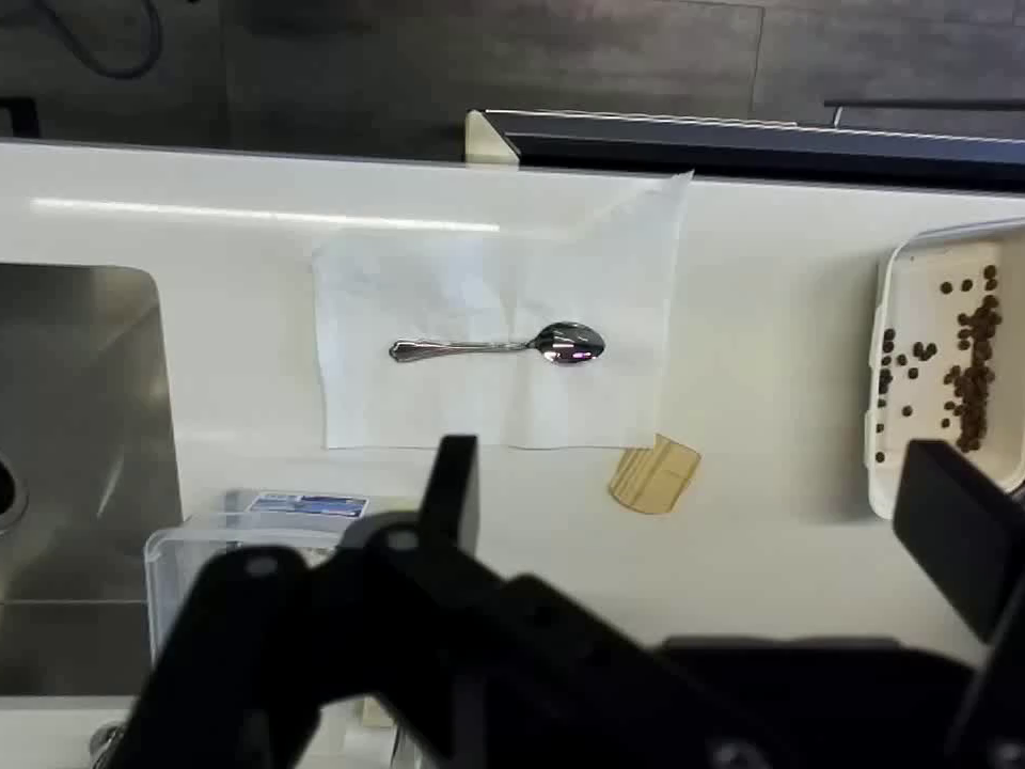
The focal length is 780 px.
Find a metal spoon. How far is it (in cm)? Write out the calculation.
Location: (562, 342)
Edges: (392, 343), (605, 343)
Size in the image = 605 - 392 = 213 px
Physical size: about 17.0 cm
Depth = focal length * physical size / size in the image = 780 * 17.0 / 213 = 62.3 cm
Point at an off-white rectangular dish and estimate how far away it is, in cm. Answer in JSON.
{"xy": [1018, 331], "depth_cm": 63.5}
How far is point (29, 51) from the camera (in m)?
1.294
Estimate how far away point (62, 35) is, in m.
1.290
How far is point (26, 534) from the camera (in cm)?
66.1
